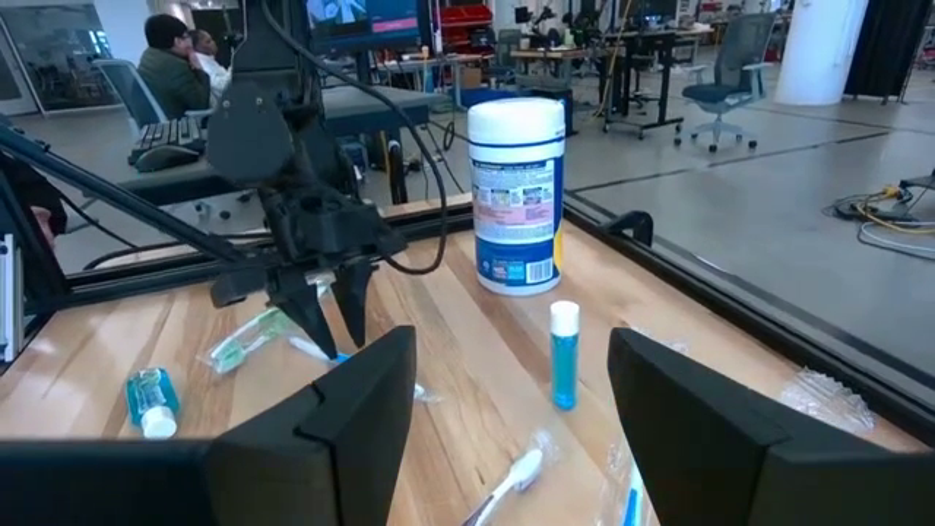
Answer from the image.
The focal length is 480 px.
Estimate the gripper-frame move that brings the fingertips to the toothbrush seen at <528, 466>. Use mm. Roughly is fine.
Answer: right: 32 / down: 195 / forward: 167
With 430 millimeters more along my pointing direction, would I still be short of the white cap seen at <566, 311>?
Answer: no
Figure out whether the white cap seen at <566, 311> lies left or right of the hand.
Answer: right
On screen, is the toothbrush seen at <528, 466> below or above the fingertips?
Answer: below
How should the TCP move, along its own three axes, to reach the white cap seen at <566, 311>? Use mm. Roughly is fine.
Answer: right: 66 / down: 109 / forward: 238
